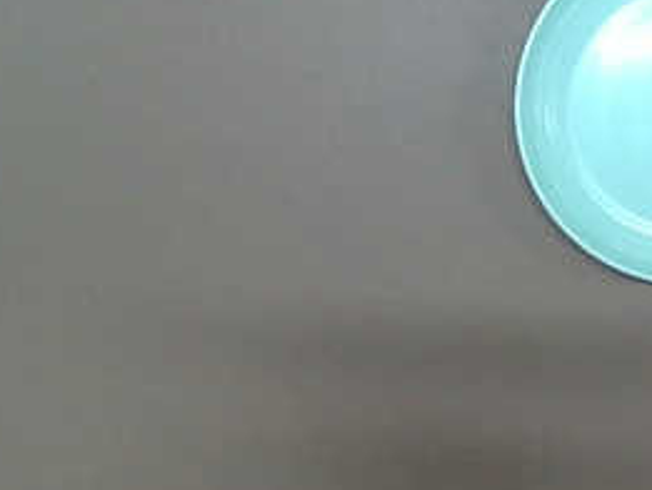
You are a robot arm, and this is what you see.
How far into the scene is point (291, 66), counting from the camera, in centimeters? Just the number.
57.2

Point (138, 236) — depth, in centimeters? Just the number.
60.6

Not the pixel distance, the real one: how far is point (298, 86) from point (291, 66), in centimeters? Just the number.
1.2

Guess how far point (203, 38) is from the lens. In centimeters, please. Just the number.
58.2

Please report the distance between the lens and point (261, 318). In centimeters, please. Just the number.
59.5

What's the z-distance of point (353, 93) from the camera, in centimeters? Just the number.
56.6

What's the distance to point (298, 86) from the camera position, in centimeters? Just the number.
57.3

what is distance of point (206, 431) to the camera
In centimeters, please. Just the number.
61.1

